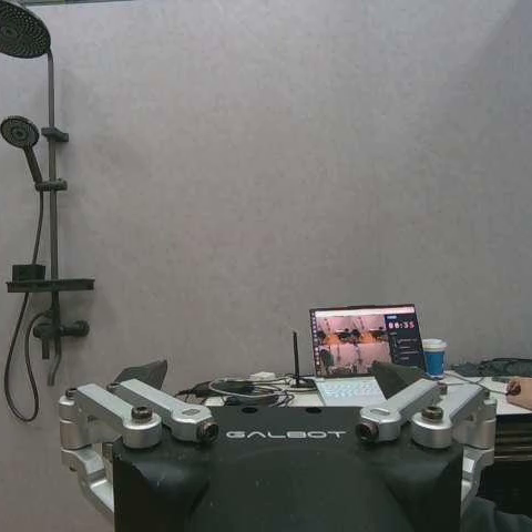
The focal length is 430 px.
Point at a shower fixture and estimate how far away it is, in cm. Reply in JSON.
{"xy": [53, 227], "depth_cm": 156.2}
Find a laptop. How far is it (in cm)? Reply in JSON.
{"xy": [364, 344], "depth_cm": 137.3}
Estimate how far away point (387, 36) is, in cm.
161.9
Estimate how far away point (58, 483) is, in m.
1.59
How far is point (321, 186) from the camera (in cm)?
160.5
